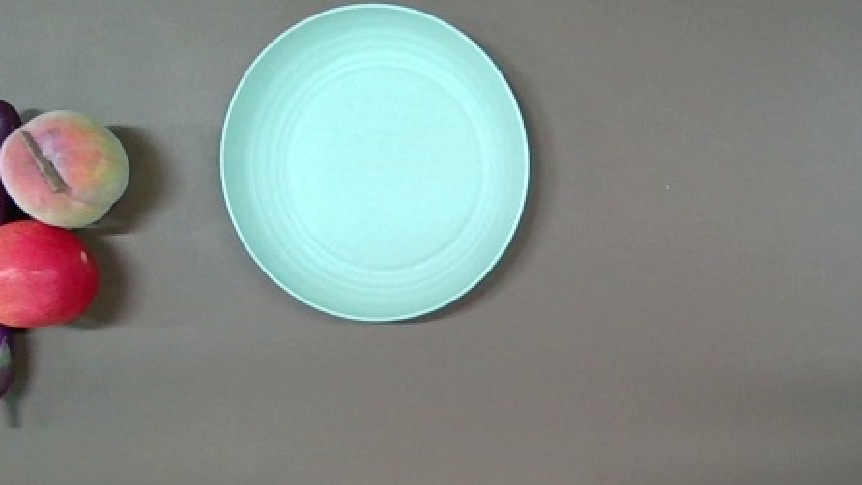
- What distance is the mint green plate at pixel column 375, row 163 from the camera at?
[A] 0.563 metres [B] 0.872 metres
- A
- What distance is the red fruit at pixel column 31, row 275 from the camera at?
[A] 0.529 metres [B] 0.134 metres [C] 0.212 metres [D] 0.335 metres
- A
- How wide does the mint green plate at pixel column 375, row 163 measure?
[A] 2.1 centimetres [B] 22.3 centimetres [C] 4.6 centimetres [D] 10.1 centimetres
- B
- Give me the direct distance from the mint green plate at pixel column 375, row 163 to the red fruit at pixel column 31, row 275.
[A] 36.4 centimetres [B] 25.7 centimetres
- B
